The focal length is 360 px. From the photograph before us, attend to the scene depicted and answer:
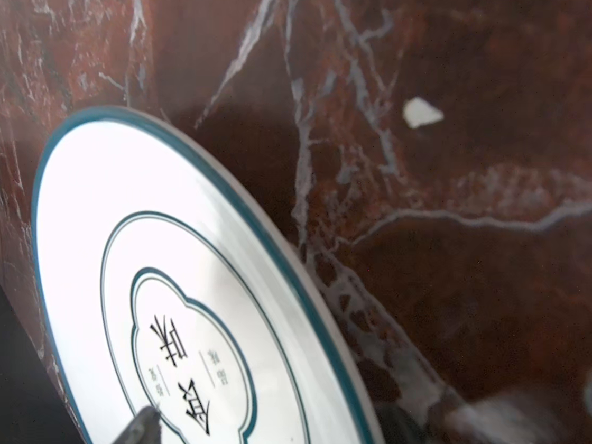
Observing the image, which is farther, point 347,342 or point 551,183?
point 347,342

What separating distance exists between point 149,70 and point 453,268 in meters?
0.117

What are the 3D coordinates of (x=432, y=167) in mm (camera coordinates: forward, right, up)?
(78, 29, 11)

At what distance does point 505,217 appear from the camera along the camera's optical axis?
7.3 centimetres

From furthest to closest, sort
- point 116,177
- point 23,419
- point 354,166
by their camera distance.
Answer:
point 23,419 → point 116,177 → point 354,166

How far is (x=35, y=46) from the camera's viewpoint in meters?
0.177

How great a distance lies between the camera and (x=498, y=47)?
67 mm

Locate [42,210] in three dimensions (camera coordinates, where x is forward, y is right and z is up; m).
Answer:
(0.152, -0.115, 0.005)

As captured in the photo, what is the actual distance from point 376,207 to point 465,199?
0.019 m

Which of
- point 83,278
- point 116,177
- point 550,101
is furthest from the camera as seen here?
point 83,278

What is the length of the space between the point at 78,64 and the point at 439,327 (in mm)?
175

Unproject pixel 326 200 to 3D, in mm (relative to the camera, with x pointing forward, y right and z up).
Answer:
(95, 8, 5)

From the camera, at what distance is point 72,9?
148mm

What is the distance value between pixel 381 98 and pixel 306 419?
79mm

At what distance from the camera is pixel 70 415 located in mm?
216

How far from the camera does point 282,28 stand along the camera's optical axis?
0.091 m

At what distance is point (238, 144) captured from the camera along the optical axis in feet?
0.360

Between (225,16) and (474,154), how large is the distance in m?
0.075

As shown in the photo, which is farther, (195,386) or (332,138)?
(195,386)

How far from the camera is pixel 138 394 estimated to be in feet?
0.525

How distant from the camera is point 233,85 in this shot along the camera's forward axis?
0.344 feet

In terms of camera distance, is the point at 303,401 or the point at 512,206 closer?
the point at 512,206

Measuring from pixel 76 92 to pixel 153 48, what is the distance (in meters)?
0.067
